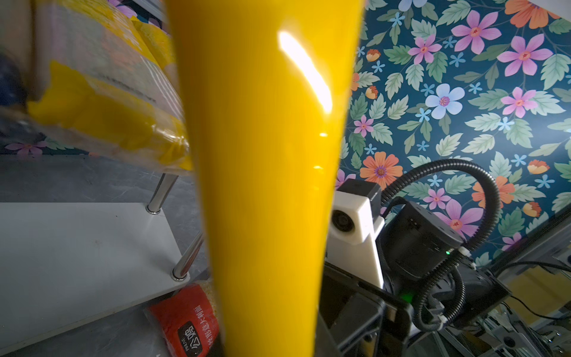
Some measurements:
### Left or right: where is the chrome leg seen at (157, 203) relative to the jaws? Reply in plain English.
That's left.

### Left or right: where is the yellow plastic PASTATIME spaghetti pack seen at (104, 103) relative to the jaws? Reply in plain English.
That's left.

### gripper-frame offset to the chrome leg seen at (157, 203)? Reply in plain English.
Using the gripper's own axes, the move from the fingertips to the chrome leg seen at (157, 203) is 25.2 centimetres to the left, 15.2 centimetres down and 31.4 centimetres forward.

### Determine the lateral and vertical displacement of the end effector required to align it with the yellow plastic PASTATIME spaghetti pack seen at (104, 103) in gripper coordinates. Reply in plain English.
It's 6.8 centimetres to the left and 7.8 centimetres up in the gripper's frame.

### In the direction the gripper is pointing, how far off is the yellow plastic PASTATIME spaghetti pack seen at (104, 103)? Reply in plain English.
2.5 centimetres along the approach axis.

